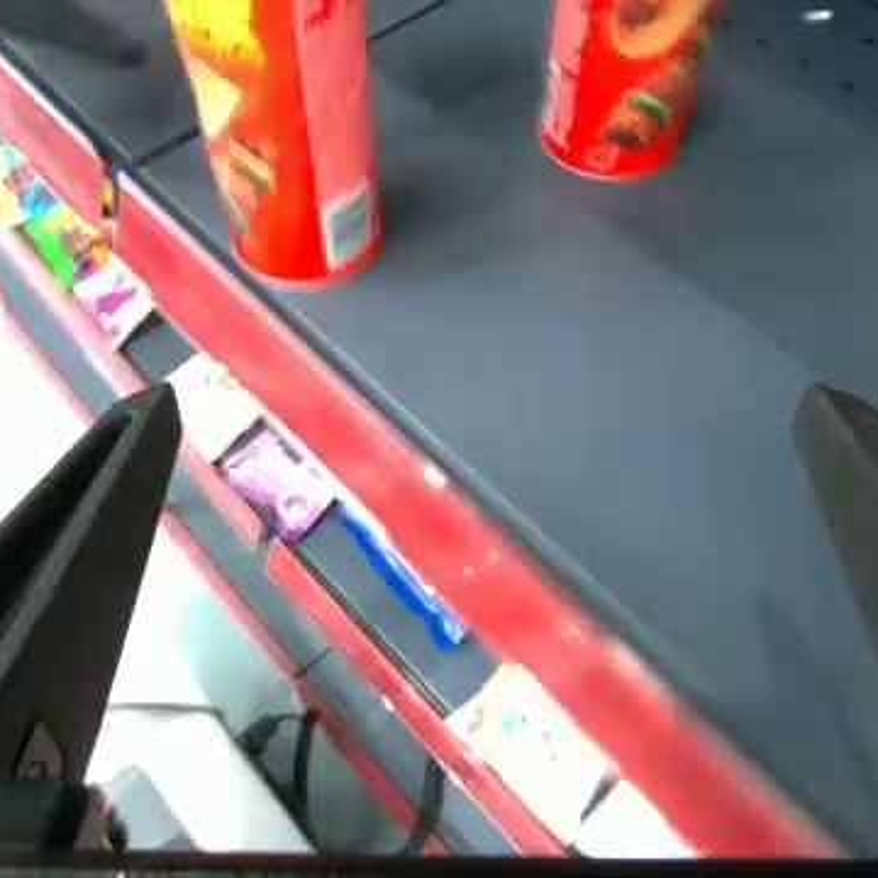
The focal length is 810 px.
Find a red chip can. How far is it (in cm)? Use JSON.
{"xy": [628, 45], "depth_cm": 31.9}
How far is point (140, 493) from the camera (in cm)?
10.9
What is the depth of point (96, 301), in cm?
86.7
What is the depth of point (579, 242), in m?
0.356
